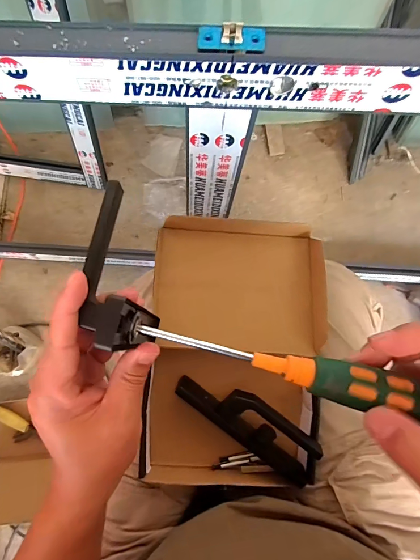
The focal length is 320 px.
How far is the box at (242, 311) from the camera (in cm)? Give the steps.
Opposite edges: (229, 218), (229, 484)
Actual span ≈ 32.2 cm
Apparent span = 484 - 218 = 266 px
Depth = focal length * actual span / apparent span = 320 * 32.2 / 266 = 38.7 cm
